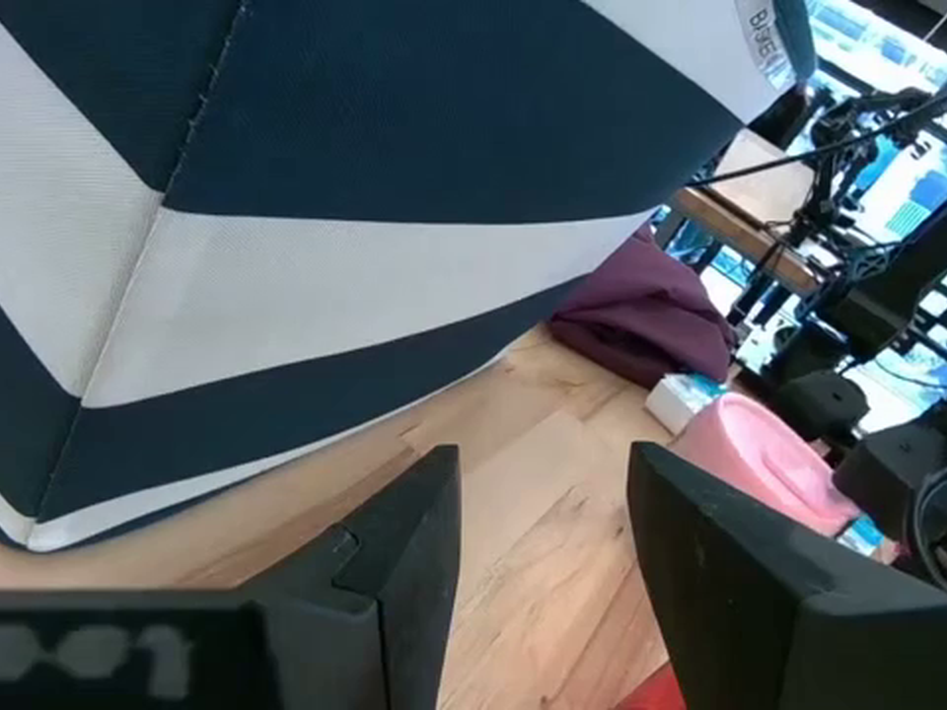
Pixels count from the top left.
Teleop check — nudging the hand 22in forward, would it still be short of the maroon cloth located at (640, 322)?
no
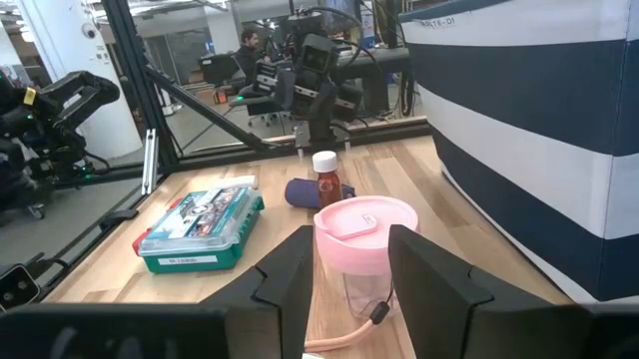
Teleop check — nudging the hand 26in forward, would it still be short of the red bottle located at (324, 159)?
no
